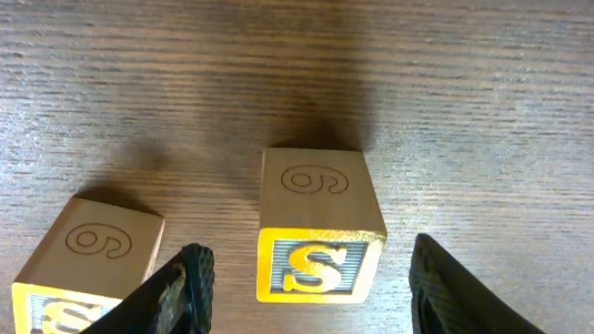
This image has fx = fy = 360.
(1) Sideways, where's the wooden cube at pixel (x=322, y=224) compared to the fingertips?
Solution: 0.3 inches to the right
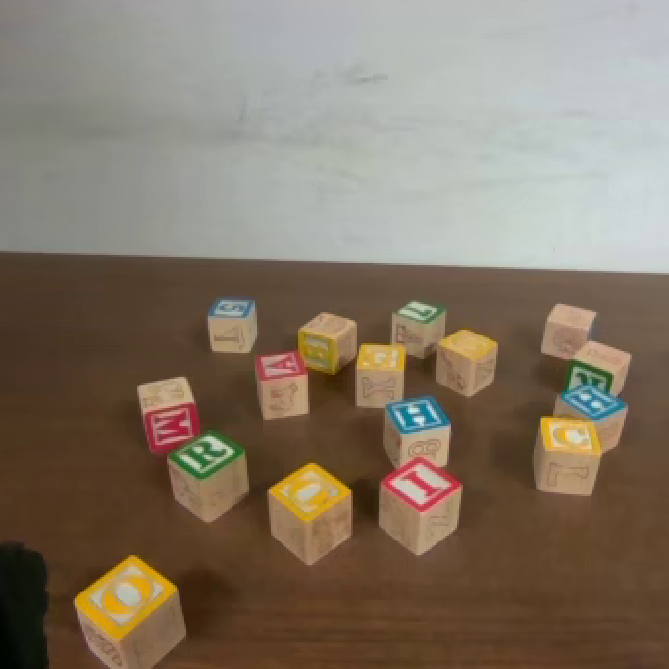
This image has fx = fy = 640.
(2) Sideways, where's the yellow-faced wooden cube at pixel (x=467, y=350) compared to the fingertips?
Options: 2.9 inches to the right | 2.9 inches to the left
Solution: 2.9 inches to the right
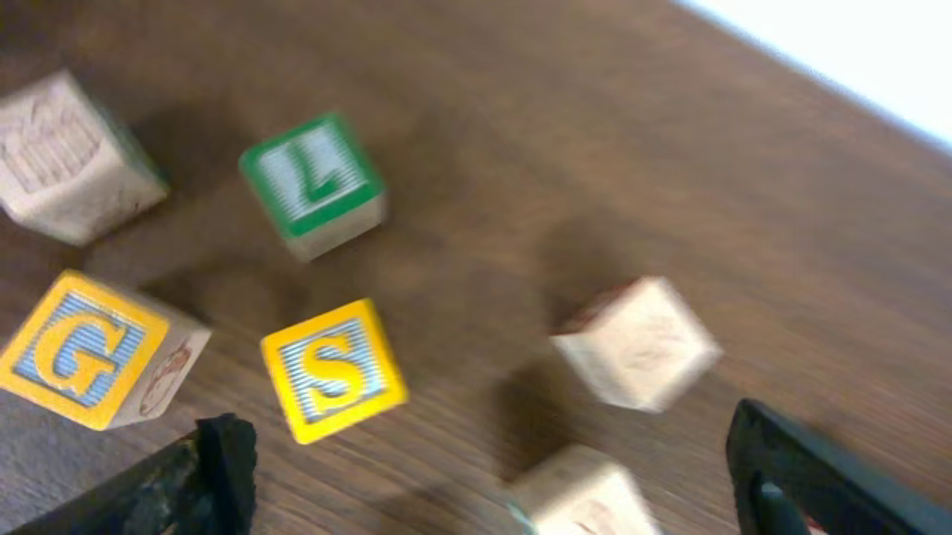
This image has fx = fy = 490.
(3) Sideways, where's the yellow cube at pixel (x=329, y=358) compared to the fingertips?
Options: 1.6 inches to the right | 1.6 inches to the left
Solution: 1.6 inches to the left
